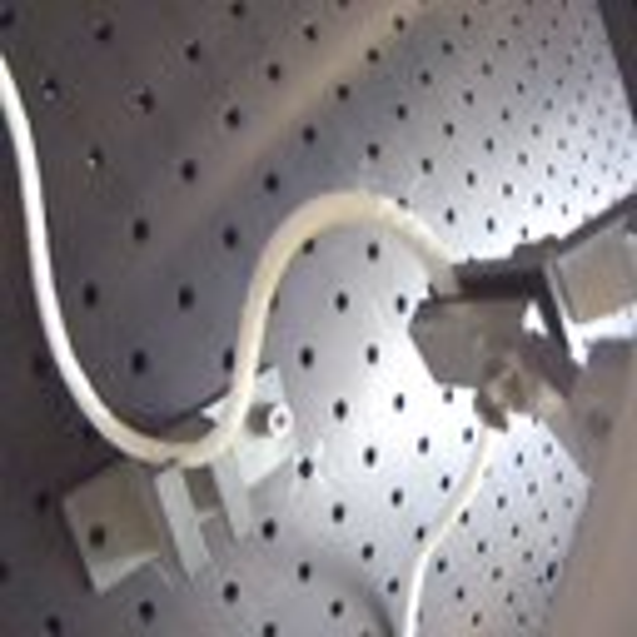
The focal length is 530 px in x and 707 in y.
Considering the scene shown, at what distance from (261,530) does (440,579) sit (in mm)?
113

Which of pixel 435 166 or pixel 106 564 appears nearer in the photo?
pixel 106 564

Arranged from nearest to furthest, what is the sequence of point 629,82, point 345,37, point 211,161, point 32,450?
point 32,450, point 211,161, point 345,37, point 629,82

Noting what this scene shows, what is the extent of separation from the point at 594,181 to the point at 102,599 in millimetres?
388

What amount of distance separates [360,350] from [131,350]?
102 millimetres

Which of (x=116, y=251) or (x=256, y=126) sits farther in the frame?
(x=256, y=126)

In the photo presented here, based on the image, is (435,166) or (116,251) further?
(435,166)

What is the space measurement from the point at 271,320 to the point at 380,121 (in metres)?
0.091

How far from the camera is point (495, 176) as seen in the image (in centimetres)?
29.0

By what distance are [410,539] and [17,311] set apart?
0.197 metres

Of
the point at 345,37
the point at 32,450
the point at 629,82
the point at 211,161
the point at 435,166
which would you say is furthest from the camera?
the point at 629,82

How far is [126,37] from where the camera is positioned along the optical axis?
6.67 inches

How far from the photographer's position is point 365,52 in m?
0.233

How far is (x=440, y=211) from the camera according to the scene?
263mm

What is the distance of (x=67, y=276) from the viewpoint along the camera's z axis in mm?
161

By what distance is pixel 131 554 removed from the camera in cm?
17.1

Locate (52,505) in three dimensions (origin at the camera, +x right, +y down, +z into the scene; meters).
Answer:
(-0.092, 0.047, 0.158)

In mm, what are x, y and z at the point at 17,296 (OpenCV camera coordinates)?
(-100, -6, 152)

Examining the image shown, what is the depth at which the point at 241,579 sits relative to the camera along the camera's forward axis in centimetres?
20.1

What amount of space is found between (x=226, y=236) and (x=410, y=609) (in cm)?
16.1

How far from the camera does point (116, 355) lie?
0.564 feet

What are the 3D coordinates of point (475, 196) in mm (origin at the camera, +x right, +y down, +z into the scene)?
(84, -52, 279)

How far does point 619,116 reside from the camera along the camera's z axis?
15.73 inches
